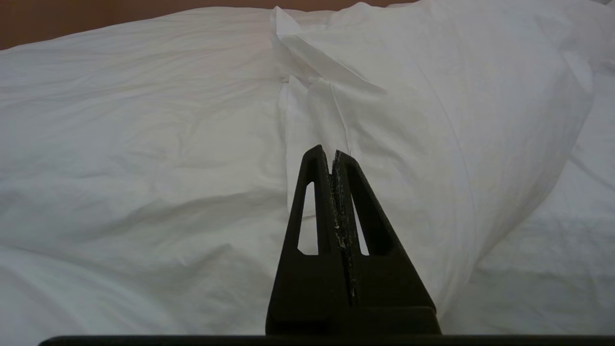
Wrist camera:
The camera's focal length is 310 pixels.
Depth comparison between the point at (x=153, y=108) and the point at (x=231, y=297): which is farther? point at (x=153, y=108)
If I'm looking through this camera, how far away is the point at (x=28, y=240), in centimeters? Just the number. 37.1
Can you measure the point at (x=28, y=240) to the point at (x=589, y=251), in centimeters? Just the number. 65.8
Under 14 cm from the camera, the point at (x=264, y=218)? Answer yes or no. No.
